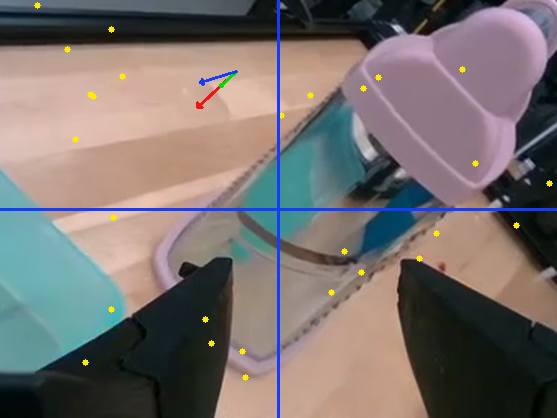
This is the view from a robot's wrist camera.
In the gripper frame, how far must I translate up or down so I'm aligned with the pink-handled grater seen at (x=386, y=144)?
Up 0.4 cm
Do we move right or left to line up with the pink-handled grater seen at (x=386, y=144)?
Right
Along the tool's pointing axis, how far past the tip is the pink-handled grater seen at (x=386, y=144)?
10.8 cm
